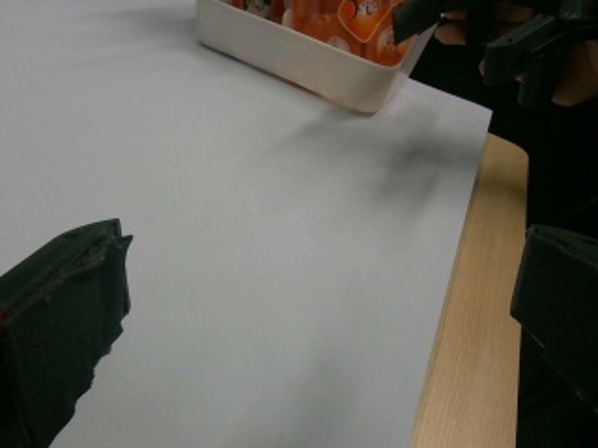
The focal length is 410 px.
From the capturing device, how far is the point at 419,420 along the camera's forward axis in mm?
192

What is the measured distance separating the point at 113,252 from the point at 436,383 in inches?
7.30

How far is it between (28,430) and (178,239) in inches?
5.97

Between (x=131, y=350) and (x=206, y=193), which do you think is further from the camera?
(x=206, y=193)

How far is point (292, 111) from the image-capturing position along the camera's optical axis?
364 mm

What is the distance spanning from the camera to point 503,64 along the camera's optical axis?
21.9 centimetres

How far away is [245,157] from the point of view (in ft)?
0.936

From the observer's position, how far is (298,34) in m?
0.369

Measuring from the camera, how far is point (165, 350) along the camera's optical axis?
6.34 inches

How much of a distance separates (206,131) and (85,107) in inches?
3.38

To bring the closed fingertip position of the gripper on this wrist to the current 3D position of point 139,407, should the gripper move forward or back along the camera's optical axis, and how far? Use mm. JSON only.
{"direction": "forward", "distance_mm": 28}

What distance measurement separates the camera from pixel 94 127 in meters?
0.264

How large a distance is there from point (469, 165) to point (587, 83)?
104 millimetres

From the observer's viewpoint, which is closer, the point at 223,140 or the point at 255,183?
the point at 255,183

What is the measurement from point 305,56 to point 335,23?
39mm

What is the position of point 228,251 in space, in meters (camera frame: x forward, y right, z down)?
(0.213, -0.037, 0.014)

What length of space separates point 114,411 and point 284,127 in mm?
250

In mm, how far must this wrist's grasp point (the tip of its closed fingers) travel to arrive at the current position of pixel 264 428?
79

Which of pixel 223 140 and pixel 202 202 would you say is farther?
pixel 223 140

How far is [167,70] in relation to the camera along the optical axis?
36.3cm

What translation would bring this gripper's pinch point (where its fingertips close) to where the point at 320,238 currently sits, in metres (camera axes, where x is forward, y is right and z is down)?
(0.127, 0.008, 0.001)

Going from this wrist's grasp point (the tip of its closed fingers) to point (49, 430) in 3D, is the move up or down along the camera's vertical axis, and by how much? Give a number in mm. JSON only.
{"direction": "down", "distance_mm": 27}

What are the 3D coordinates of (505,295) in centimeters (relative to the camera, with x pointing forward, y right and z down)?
(28.1, 14.0, 4.9)

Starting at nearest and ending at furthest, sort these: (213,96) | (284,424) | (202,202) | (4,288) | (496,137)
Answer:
(4,288) → (284,424) → (202,202) → (213,96) → (496,137)

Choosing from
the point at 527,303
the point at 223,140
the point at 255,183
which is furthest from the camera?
the point at 223,140

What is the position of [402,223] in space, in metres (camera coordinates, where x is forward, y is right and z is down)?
(0.276, 0.069, -0.001)

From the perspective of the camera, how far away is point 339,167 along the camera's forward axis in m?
0.311
